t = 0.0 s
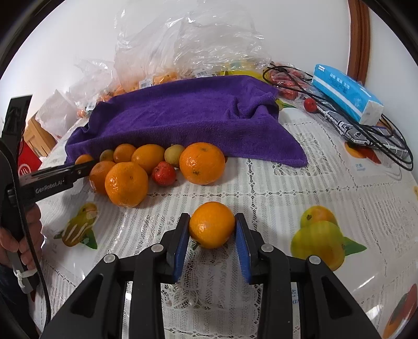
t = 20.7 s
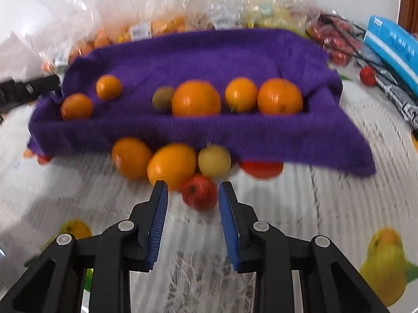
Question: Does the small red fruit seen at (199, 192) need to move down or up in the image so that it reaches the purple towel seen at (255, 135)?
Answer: Up.

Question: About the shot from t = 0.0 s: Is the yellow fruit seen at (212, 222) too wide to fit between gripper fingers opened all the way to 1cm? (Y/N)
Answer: Y.

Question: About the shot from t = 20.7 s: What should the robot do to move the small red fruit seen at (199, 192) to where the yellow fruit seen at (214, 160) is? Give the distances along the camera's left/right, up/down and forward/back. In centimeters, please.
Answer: 1.1cm to the right; 1.8cm up; 1.7cm forward.

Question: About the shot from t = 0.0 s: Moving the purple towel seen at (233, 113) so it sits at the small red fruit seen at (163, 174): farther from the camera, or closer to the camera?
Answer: Closer.

